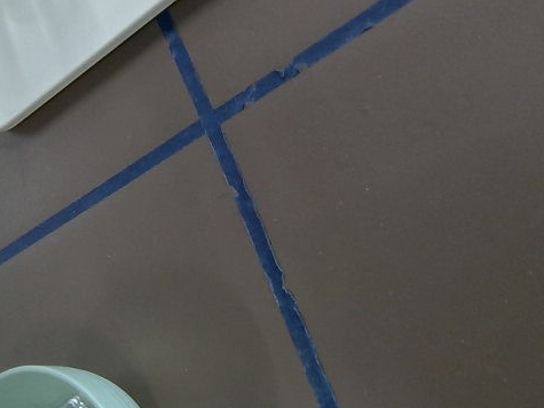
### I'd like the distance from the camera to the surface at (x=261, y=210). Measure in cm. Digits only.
28.8

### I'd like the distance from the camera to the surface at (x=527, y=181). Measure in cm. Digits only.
23.9

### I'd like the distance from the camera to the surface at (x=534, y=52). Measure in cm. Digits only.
24.2

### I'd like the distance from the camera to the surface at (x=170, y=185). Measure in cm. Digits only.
31.3

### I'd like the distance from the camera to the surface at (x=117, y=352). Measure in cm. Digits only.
31.9

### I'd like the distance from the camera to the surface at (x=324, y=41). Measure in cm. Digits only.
28.1

